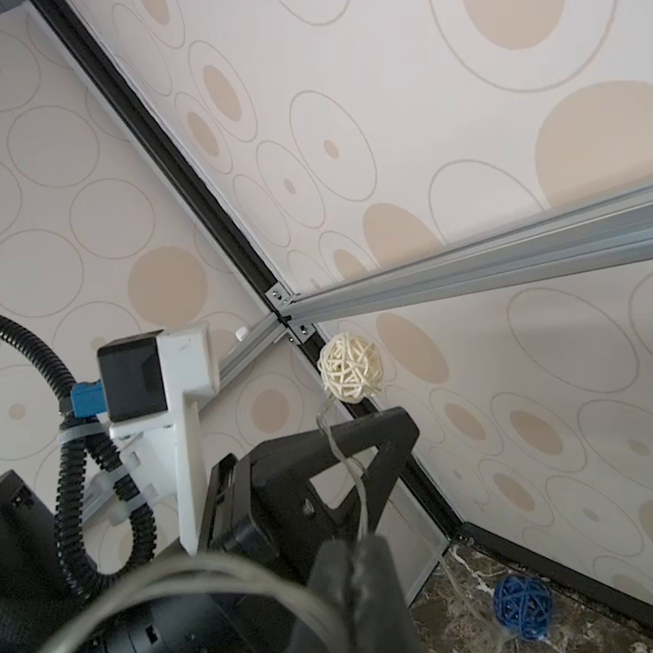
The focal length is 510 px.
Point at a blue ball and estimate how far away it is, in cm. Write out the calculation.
Location: (520, 595)
Endpoints: (515, 632), (529, 576)
Apparent size = √((529 - 515)² + (632 - 576)²) = 58 px
Physical size ≈ 6.5 cm
Depth = focal length · physical size / apparent size = 510 · 6.5 / 58 = 57.2 cm
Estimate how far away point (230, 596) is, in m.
0.198
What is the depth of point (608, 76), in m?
0.252
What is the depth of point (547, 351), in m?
0.427
